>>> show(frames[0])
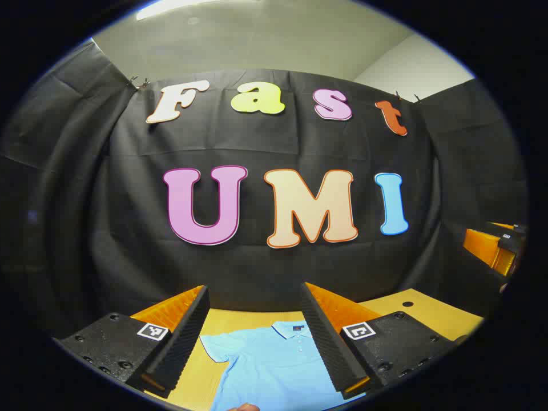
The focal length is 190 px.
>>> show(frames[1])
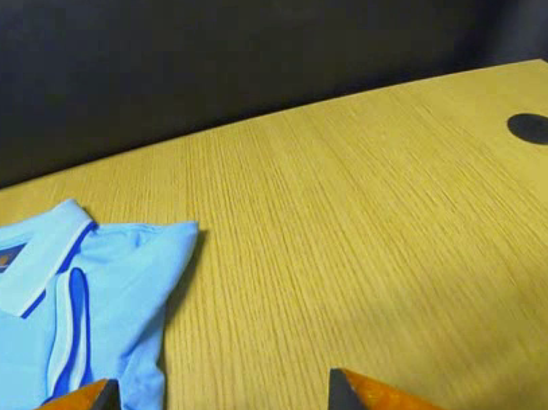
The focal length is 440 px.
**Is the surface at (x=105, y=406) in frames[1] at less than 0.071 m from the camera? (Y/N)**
N

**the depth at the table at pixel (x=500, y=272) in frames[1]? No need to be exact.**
roughly 0.23 m

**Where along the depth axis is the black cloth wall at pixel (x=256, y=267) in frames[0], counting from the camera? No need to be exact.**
roughly 0.58 m

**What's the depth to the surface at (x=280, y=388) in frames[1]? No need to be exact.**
roughly 0.20 m

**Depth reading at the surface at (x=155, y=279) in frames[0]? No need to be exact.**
roughly 0.54 m

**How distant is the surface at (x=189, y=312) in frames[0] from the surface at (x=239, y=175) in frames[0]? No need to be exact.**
roughly 0.54 m

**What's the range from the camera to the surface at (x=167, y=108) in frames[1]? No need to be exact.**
roughly 0.40 m

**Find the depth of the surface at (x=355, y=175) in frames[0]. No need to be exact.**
roughly 0.65 m

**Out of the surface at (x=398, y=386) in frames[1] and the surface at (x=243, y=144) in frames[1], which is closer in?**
the surface at (x=398, y=386) in frames[1]

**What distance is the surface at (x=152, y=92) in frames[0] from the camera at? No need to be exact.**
roughly 0.72 m

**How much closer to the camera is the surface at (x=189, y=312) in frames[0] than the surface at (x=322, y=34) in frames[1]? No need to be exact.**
0.29 m

